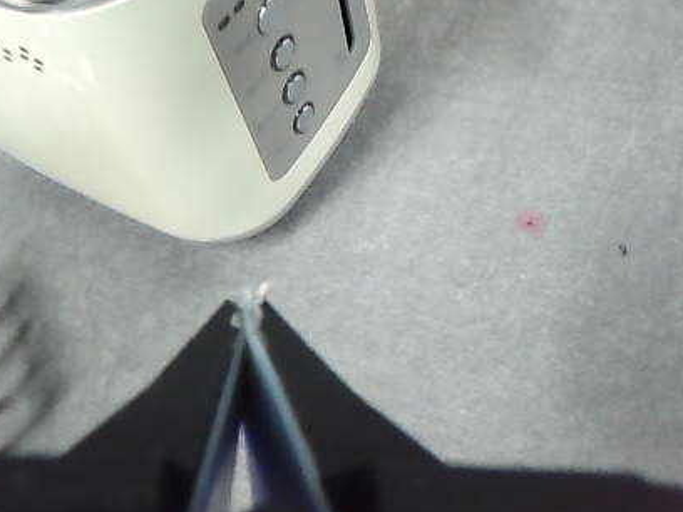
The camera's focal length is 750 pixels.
Reading this photo left to right like a line of text, which comes first, the toaster at pixel x=169, y=52 or the button at pixel x=285, y=49?
The toaster.
Does the toaster at pixel x=169, y=52 come before or after the image centre in a left-to-right scan?
Before.
